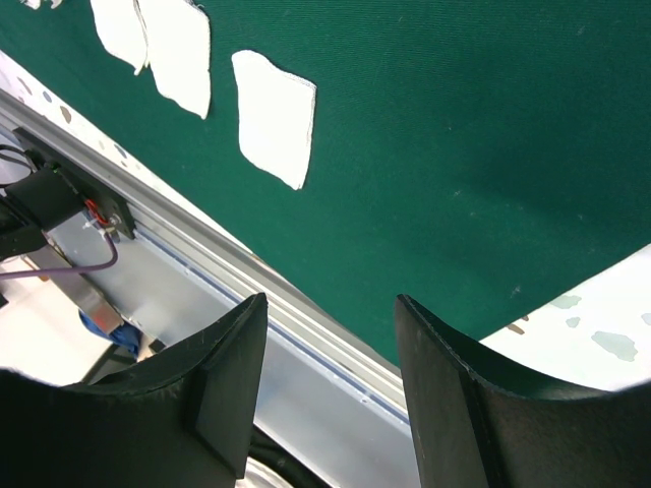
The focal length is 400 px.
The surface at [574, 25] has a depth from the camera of 11 centimetres.
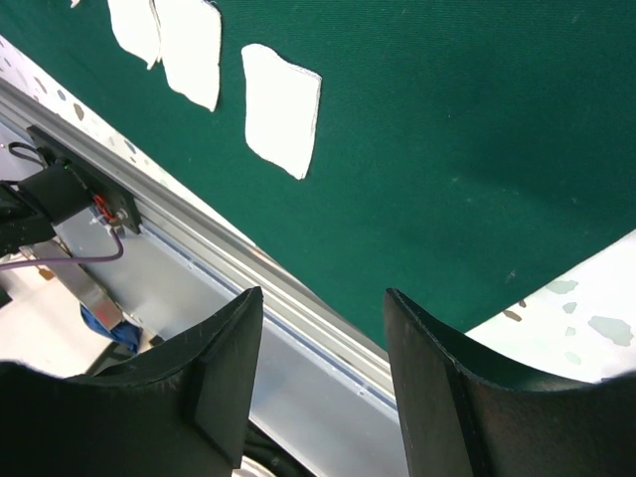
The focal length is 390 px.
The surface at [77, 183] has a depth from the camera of 47 centimetres.
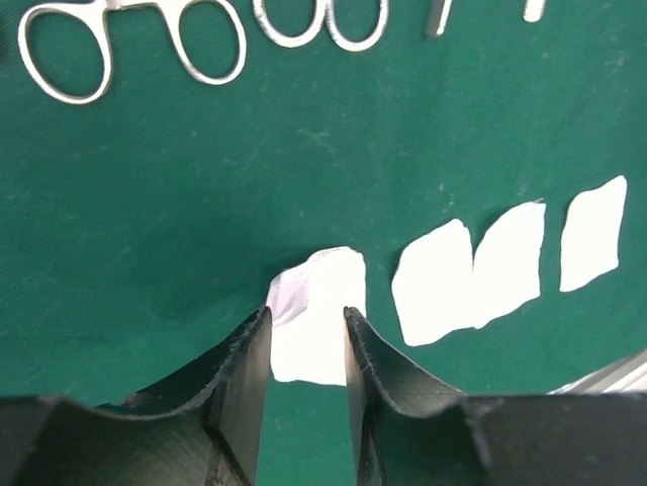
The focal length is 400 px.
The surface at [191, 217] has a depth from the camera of 16 centimetres.
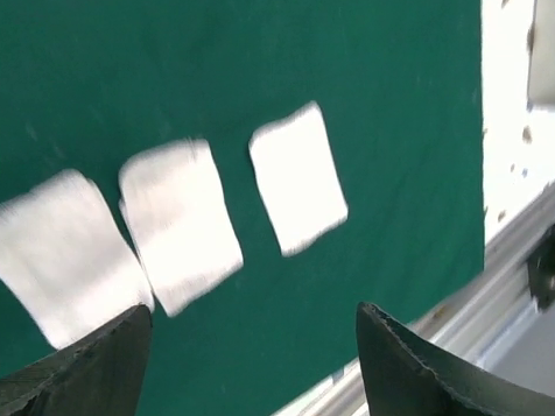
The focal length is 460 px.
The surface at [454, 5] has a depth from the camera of 29 centimetres.
